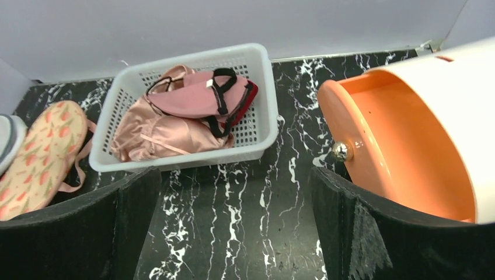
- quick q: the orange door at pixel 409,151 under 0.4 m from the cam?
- Yes.
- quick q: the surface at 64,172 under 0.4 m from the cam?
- No.
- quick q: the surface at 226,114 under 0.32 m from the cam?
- No.
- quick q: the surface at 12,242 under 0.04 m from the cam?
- No.
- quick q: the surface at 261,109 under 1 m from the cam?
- Yes.
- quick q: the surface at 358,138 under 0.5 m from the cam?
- Yes.
